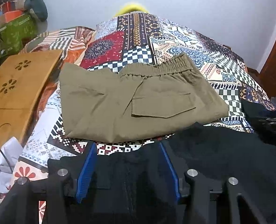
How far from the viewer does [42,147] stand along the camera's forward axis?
0.19 m

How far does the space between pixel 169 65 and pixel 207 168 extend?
24.3 cm

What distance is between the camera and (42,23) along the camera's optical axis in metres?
1.02

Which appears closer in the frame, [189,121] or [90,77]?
[189,121]

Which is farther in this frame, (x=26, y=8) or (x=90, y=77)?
(x=26, y=8)

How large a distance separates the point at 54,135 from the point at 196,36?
681 millimetres

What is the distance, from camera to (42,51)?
0.50 m

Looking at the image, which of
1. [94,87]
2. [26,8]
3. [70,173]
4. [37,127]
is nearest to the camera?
[70,173]

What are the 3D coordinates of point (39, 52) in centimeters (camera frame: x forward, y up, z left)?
(49.4, 26.7, 43.9)

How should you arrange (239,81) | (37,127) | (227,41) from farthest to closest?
1. (227,41)
2. (239,81)
3. (37,127)

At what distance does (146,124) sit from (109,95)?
3.70 inches

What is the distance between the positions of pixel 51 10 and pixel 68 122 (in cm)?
141.7

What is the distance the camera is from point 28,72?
0.40m

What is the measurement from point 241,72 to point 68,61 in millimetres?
747

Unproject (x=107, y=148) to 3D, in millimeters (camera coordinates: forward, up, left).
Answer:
(230, -61, 50)

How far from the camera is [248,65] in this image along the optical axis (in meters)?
1.67

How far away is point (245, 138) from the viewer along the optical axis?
7.41 inches

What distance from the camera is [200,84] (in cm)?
28.2

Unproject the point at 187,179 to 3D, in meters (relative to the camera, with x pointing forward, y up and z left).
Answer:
(0.074, -0.039, -0.029)

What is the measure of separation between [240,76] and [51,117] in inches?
20.71

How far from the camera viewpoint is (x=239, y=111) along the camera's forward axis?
0.982 ft

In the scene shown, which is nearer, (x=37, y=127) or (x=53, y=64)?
(x=37, y=127)

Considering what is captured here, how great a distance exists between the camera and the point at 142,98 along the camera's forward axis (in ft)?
0.90
